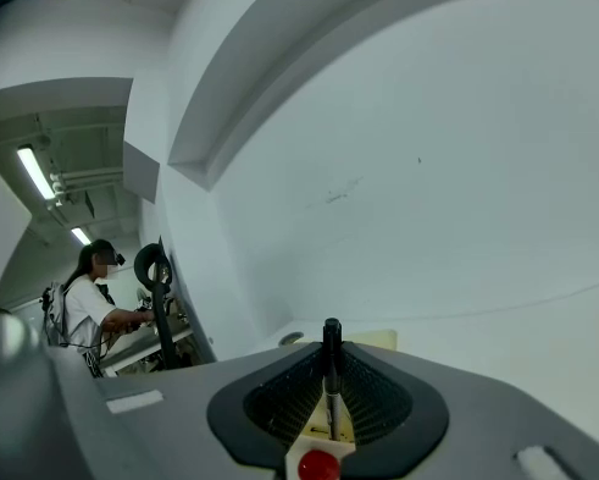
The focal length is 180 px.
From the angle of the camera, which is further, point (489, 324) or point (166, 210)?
point (166, 210)

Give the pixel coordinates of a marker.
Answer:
(329, 389)

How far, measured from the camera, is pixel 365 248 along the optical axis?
0.36 m

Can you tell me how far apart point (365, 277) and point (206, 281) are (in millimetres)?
630

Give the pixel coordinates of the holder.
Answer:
(369,340)

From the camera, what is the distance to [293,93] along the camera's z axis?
408 mm

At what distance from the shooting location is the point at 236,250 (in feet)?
2.44

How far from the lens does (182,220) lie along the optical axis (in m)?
0.72

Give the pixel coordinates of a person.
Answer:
(92, 291)

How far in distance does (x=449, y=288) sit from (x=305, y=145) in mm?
429

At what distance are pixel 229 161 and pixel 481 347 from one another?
0.84m

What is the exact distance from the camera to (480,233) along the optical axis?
205 millimetres

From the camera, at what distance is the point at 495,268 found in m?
0.19

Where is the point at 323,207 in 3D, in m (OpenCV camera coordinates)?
(0.054, -0.075, 0.411)

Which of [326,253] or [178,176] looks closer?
[326,253]

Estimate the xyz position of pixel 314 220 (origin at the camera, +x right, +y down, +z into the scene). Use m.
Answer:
(0.034, -0.047, 0.438)

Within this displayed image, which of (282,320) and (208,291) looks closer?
(282,320)

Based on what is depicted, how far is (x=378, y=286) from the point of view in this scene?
350mm

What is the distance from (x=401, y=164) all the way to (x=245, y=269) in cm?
63.3

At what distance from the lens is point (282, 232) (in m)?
0.52
